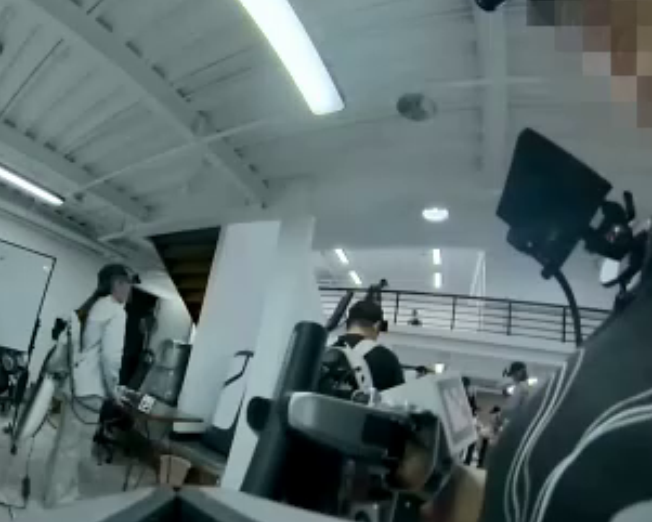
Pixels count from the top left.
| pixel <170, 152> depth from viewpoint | 2.31 meters |
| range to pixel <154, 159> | 2.36 meters |
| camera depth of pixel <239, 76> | 1.94 meters |
